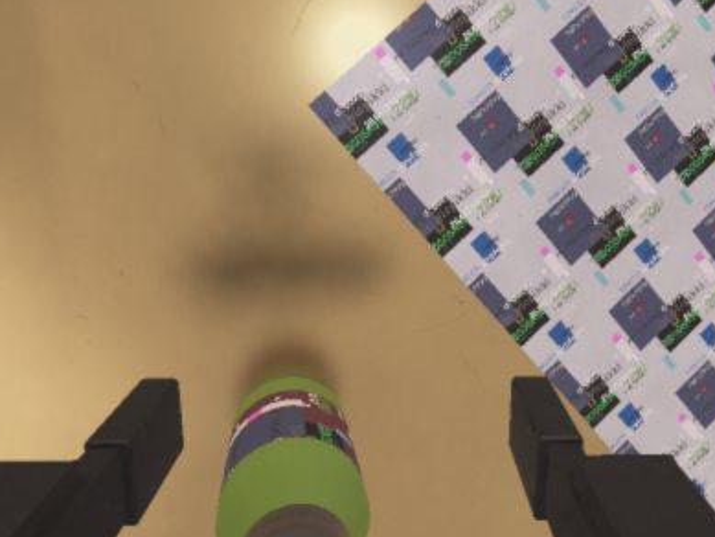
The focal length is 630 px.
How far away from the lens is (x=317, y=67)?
232mm

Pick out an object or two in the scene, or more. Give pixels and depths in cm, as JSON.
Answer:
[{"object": "bottle", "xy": [293, 514], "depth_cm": 16.3}]

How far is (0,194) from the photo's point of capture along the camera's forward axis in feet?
0.741

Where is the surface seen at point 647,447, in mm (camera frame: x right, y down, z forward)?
(129, 80, 273)

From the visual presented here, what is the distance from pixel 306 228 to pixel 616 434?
6.37 inches

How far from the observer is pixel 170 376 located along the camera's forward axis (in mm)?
242

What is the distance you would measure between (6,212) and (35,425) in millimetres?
77

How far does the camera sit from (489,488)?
266mm

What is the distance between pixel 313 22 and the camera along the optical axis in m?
0.229

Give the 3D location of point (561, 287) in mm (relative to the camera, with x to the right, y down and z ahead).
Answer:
(85, 8, 256)

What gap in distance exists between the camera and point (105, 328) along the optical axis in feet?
0.777

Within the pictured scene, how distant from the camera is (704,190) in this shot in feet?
0.847

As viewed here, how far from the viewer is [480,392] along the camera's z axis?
259mm
